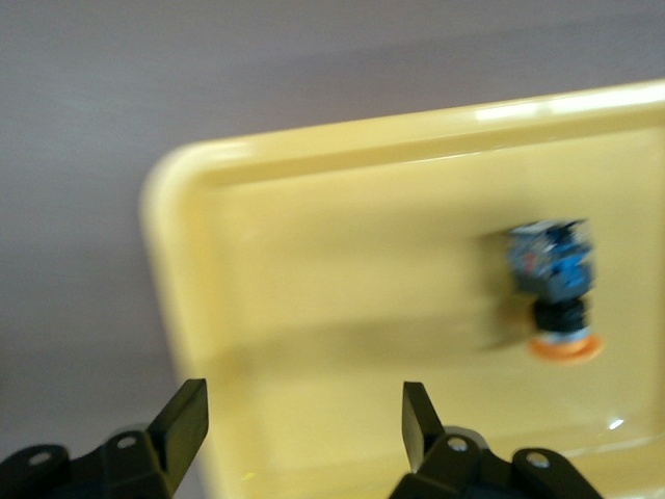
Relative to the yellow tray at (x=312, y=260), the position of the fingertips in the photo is lower.
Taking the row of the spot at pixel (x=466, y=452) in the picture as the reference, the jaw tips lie above it.
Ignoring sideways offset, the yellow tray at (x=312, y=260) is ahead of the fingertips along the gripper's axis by 8 centimeters.
